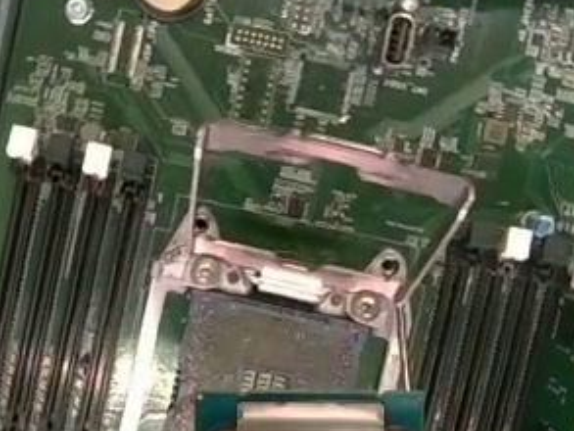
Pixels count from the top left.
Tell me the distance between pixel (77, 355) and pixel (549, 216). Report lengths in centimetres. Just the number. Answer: 14.1
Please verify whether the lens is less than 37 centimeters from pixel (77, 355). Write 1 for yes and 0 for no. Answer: 1
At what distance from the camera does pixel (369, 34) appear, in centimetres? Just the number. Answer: 22.3
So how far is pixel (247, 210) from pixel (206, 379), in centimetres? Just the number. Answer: 5.0
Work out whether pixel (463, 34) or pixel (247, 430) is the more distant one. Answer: pixel (463, 34)
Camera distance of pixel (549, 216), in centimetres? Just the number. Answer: 22.3
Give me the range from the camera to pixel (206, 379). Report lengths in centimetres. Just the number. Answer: 22.3
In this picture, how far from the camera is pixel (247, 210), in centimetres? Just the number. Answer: 22.4
